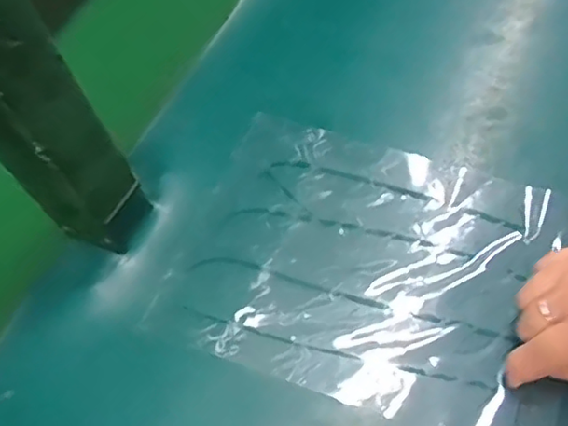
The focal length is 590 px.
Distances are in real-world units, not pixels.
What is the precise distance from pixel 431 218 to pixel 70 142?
221 mm

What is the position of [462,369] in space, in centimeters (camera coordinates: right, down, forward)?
(10.3, 9.1, 33.1)

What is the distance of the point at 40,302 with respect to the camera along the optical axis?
14.96 inches

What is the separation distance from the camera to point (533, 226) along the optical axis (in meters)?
0.37

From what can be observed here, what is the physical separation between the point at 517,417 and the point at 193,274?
8.31 inches

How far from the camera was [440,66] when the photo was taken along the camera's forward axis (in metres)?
0.46

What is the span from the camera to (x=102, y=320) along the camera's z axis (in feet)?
1.21

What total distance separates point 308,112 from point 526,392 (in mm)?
247

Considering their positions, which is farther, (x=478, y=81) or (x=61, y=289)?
(x=478, y=81)

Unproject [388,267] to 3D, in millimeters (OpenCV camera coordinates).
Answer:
(67, 35, 373)

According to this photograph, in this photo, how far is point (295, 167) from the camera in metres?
0.42

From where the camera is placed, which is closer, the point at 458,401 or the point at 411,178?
the point at 458,401

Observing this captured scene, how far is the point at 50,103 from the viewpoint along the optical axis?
0.30 m

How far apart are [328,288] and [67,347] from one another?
15.8 centimetres

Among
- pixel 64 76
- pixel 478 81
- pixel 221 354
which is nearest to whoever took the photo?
pixel 64 76

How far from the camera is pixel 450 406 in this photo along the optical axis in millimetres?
323

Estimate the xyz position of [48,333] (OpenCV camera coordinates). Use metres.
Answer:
(-0.138, 0.072, 0.367)

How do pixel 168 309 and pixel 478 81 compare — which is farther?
pixel 478 81

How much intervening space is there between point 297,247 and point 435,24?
9.14 inches

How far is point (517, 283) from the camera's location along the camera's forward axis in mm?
355

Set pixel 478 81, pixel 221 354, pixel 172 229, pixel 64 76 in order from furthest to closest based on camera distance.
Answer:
pixel 478 81, pixel 172 229, pixel 221 354, pixel 64 76

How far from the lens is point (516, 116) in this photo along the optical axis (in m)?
0.42

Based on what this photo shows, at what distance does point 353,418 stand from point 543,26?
0.34m
